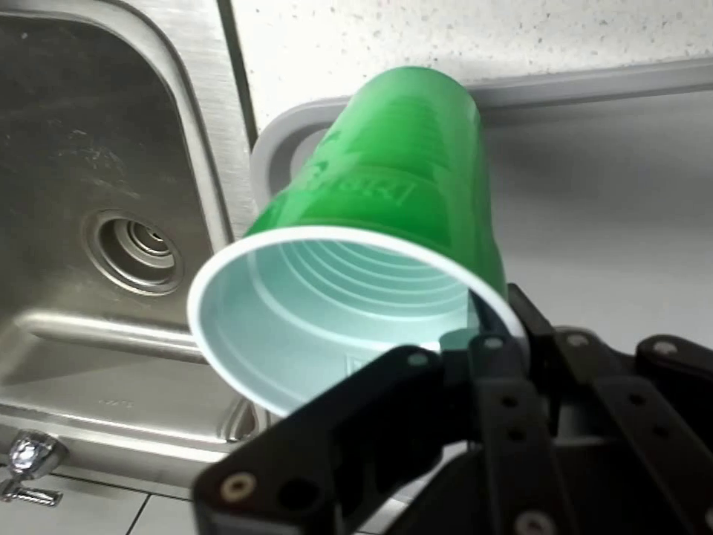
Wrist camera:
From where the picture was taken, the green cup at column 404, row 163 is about 15.3 cm away.
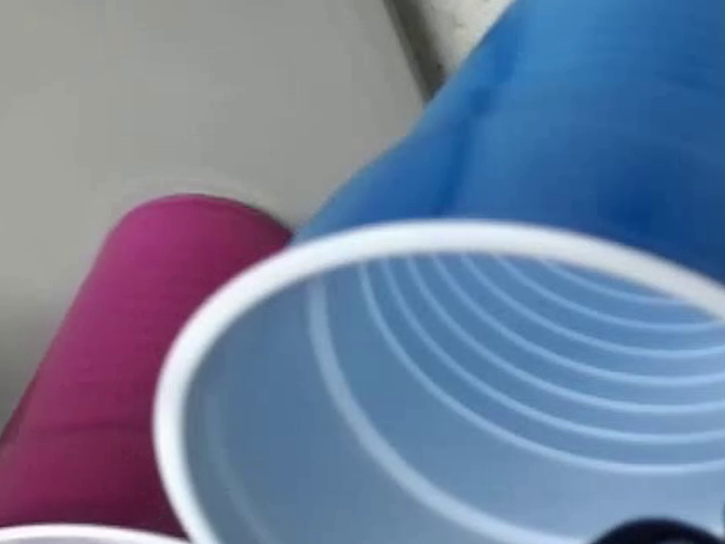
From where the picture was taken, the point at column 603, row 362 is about 21.9 cm away.
